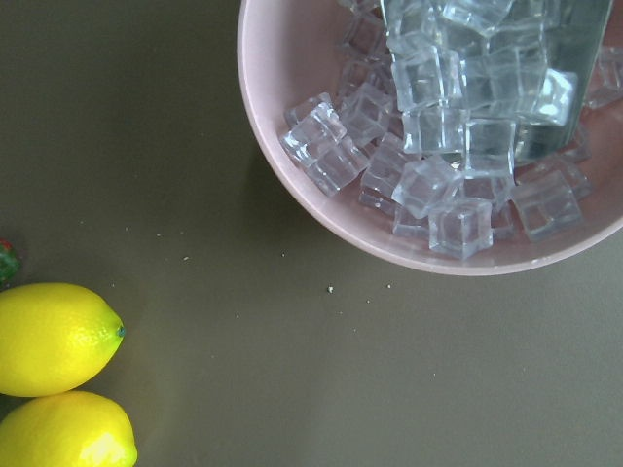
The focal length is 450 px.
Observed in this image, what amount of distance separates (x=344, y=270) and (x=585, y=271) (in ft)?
0.488

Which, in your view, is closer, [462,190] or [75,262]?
[462,190]

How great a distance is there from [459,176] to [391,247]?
4.5cm

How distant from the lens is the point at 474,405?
0.929ft

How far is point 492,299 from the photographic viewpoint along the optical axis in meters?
0.283

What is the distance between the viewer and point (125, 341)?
1.006ft

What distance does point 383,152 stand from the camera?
9.02 inches

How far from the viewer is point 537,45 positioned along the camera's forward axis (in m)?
0.198

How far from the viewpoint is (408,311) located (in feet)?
0.945

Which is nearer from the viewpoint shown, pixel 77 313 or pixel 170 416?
pixel 77 313

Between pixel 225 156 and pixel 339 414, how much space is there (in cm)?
18.6

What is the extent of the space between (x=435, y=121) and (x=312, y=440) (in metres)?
0.214

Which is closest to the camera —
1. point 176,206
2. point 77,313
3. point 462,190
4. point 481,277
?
point 462,190

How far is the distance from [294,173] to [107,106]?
174 mm

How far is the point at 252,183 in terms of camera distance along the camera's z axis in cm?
29.9

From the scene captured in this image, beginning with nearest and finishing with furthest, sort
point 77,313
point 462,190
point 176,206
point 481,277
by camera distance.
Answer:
point 462,190 < point 77,313 < point 481,277 < point 176,206

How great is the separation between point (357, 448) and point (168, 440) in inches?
4.98

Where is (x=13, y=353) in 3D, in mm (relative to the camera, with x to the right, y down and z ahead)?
(-167, 68, 250)

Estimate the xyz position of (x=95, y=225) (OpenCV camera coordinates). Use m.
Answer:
(-0.149, -0.005, 0.310)

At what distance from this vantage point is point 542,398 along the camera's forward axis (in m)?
0.279

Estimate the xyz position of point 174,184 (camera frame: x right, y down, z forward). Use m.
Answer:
(-0.093, -0.032, 0.305)

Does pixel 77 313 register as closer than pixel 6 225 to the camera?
Yes

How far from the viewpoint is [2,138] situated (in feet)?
1.044
